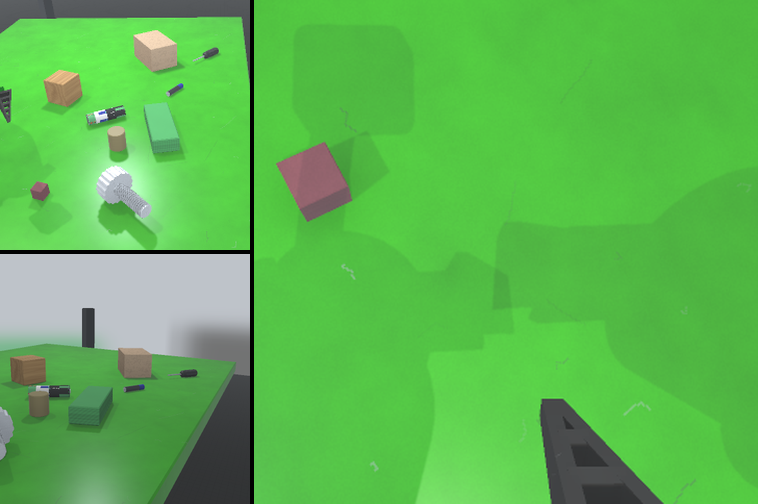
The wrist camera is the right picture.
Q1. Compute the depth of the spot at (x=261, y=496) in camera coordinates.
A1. 176 millimetres

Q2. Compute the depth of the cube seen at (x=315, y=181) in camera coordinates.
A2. 181 millimetres

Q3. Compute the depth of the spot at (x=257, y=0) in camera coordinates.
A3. 209 millimetres

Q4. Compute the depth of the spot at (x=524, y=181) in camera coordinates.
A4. 215 millimetres

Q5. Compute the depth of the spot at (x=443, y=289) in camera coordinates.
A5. 201 millimetres

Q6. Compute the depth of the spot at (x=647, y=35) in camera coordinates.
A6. 240 millimetres

